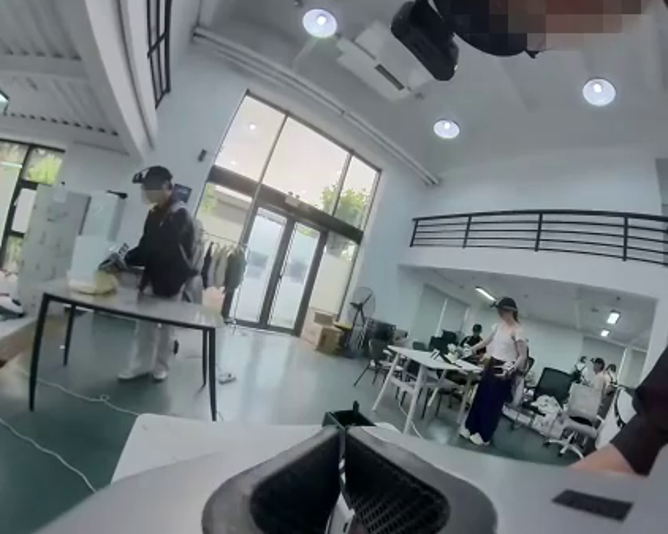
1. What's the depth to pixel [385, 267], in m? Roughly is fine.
5.49
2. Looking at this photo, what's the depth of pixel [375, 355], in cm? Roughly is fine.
268
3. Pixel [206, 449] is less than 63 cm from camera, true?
Yep.
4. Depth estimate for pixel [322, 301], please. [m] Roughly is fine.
5.02
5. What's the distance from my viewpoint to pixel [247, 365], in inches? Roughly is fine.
101
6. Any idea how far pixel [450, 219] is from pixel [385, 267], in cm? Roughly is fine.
182
